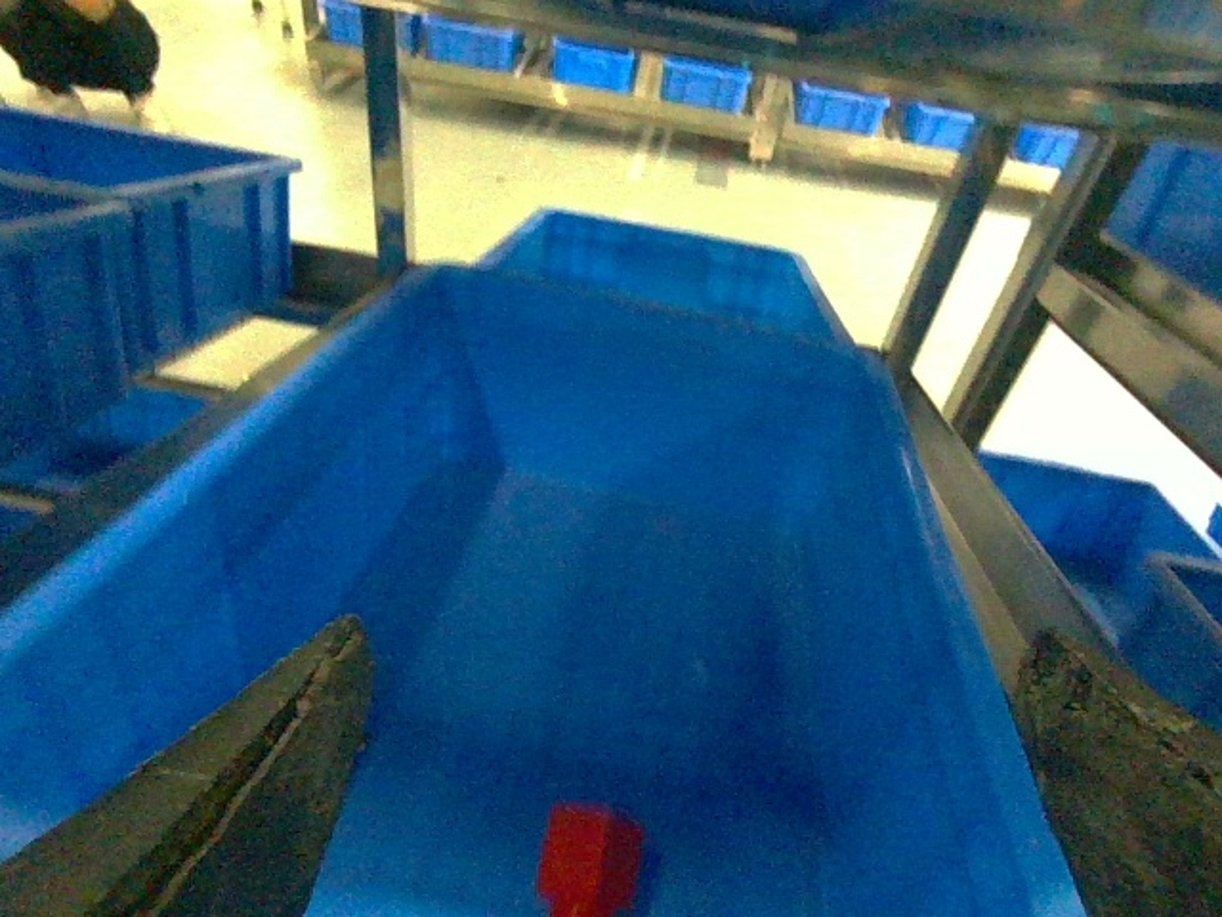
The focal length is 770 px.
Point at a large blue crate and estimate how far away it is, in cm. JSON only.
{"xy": [766, 287], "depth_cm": 92.3}
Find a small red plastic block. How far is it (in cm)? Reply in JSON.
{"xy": [592, 849], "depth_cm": 32.3}
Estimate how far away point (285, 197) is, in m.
0.933
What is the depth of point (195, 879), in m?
0.067
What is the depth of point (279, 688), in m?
0.082
